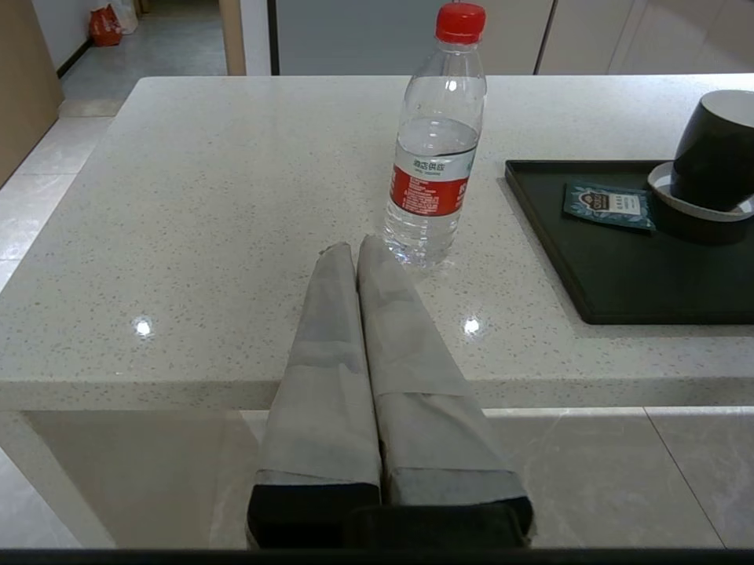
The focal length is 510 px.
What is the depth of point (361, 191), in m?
0.554
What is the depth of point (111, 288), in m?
0.449
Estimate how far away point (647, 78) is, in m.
0.770
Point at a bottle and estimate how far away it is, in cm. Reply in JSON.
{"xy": [435, 141], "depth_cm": 38.4}
